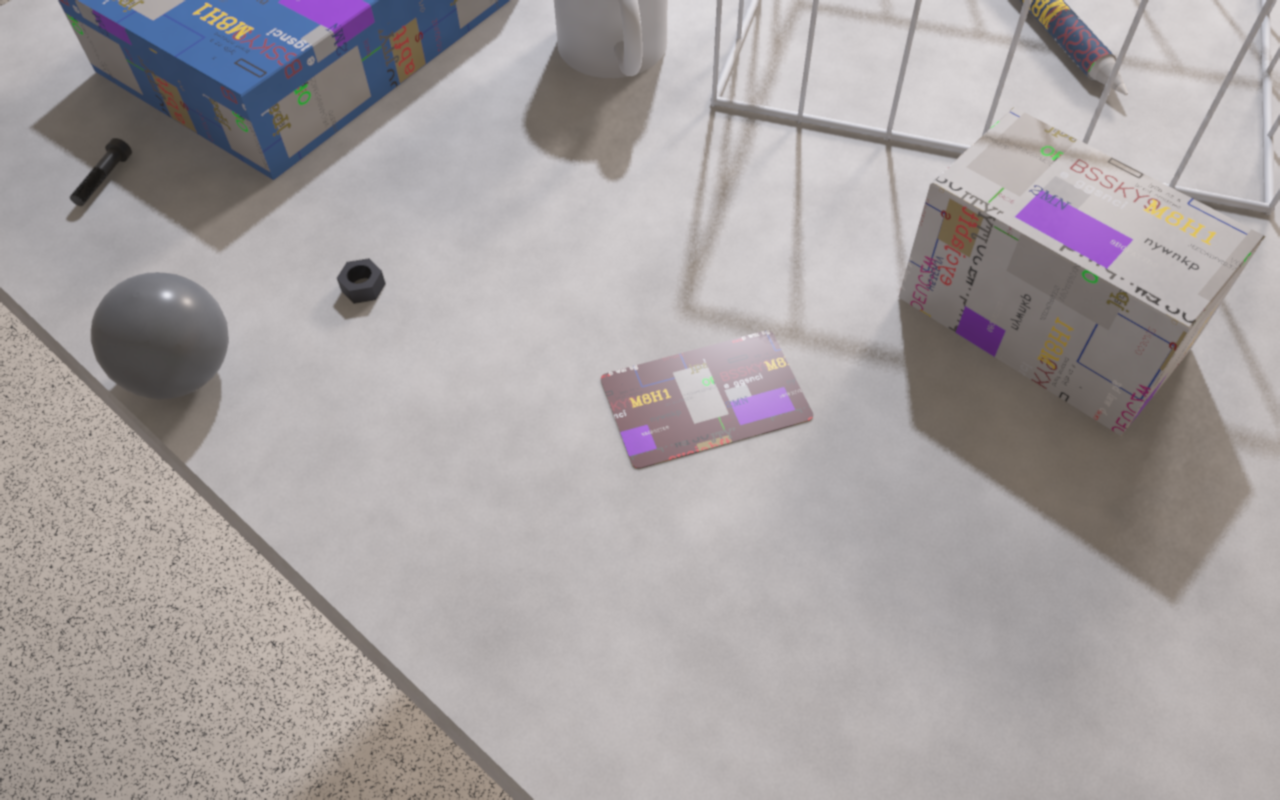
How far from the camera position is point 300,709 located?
1363 mm

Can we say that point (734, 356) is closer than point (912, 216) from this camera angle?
Yes

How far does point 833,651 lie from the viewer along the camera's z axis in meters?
0.430

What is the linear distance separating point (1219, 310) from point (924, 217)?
0.163 m

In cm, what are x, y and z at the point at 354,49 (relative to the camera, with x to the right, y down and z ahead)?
(-15.3, -18.8, 58.4)

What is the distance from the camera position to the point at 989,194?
46.5 cm

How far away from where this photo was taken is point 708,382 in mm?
504

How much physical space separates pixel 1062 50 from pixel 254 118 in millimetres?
455

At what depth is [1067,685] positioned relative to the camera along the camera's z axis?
0.421 m

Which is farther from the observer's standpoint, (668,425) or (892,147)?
(892,147)

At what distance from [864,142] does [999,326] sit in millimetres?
153

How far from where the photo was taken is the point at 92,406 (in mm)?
1631

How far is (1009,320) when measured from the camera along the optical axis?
1.602ft

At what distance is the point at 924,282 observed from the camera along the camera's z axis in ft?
1.680

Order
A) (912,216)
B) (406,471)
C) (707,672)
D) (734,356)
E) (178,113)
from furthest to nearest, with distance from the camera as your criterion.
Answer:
(178,113), (912,216), (734,356), (406,471), (707,672)

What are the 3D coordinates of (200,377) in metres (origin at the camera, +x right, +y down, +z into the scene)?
(-0.194, -0.010, 0.482)

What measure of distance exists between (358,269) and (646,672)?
0.248 meters

